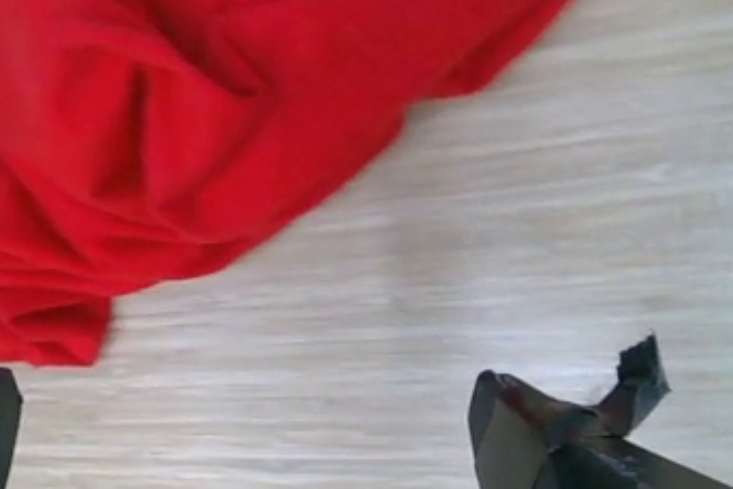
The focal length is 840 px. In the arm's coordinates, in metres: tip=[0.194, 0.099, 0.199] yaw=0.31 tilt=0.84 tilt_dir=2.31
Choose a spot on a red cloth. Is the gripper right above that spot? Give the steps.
Red cloth: pixel (150, 9)
Spot straight below the gripper: (459, 279)
Error right in the picture ~ -0.077 m
Error up in the picture ~ 0.089 m
Picture right, in the arm's axes = (cos(yaw), sin(yaw)) = (cos(0.31), sin(0.31)) = (0.952, 0.305)
Picture up, in the arm's axes = (-sin(yaw), cos(yaw)) = (-0.305, 0.952)
Move = error right * picture right + error up * picture up = -0.077 * (0.952, 0.305) + 0.089 * (-0.305, 0.952) = (-0.100, 0.061) m
Target = tip + move = (0.194, 0.099) + (-0.100, 0.061) = (0.094, 0.160) m
Length of the move = sqrt((-0.100)**2 + 0.061**2) = 0.117 m
Lined up (within 0.02 m)? 0.117 >= 0.02, so no
